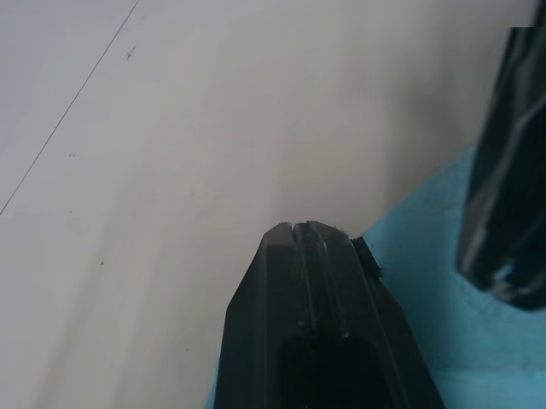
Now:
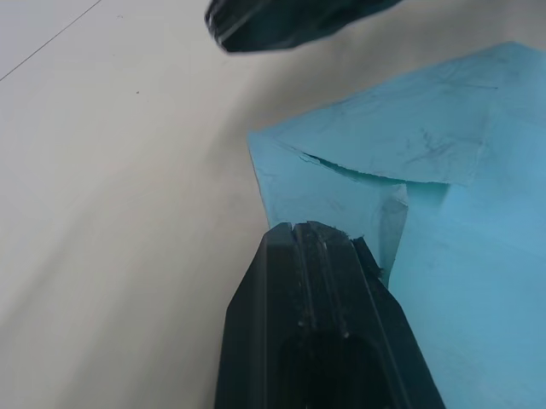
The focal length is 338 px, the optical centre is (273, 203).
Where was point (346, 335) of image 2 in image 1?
on the gripper
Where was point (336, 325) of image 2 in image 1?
on the gripper
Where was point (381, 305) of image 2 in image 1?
on the gripper
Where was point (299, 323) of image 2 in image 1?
on the gripper
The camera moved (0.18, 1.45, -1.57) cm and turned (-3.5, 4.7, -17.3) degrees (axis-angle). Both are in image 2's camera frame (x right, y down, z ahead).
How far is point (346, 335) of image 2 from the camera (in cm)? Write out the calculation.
Same point in image 1: it moves with the camera, so can't triangulate
Depth ≈ 5.6 cm
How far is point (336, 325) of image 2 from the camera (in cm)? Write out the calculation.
Same point in image 1: it moves with the camera, so can't triangulate
Depth ≈ 5.7 cm
